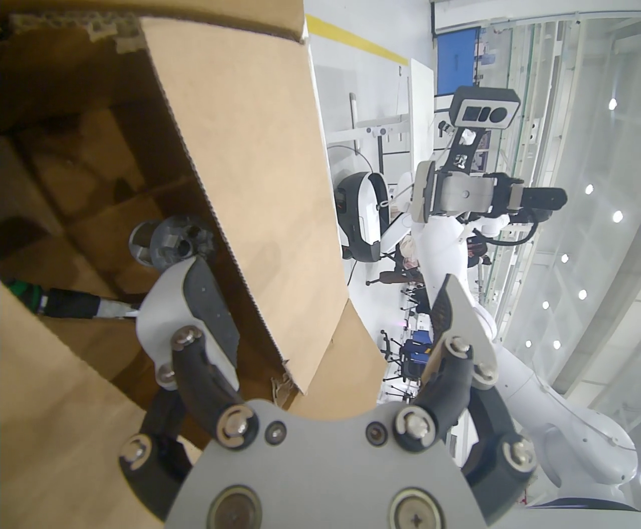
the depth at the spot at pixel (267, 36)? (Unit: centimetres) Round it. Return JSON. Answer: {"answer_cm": 12}
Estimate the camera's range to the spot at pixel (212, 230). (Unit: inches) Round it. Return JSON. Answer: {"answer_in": 9}
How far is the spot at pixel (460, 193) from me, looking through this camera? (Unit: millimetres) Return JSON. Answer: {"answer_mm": 262}
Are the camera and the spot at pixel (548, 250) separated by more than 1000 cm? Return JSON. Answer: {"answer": false}
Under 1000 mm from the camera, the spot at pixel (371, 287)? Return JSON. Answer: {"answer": false}
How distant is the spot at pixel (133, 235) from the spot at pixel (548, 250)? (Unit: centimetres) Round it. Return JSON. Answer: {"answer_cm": 716}
